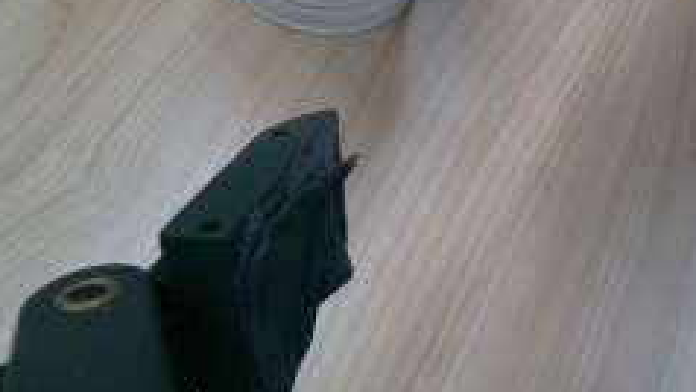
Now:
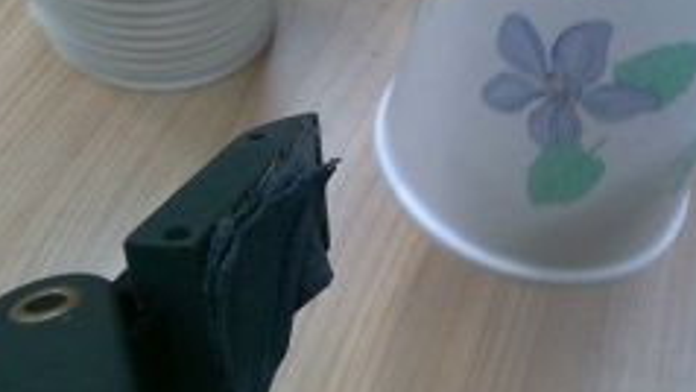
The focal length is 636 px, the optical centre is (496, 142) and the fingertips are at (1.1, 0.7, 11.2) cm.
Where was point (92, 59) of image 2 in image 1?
[270, 1]
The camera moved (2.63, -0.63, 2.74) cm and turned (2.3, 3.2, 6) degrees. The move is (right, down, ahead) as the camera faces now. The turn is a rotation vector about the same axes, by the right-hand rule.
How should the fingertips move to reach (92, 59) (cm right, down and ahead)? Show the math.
In image 1: (270, 1)
Lens distortion: small
With the camera's turn undone = (270, 1) rotated by (-2.3, -3.2, -6) degrees = (219, 51)
Shift in x = 219 - 92 = 127 px
Pixels from centre = 219 - 496 = -277 px
Depth = (focal length × move right - pixels from centre × move ahead) / shift = (636 × 2.63 - (-277) × 2.74) / 127 = (1672.68 - (-758.98)) / 127 = 2431.66 / 127 = 19.1 cm
Right of the camera ≈ -12.3 cm
Down from the camera ≈ -2.5 cm
Offset = (right, down, depth) - fingertips = (-12.3, -2.5, 19.1) - (1.1, 0.7, 11.2) = (-13.4, -3.2, 7.9) cm
Between the fingers? no
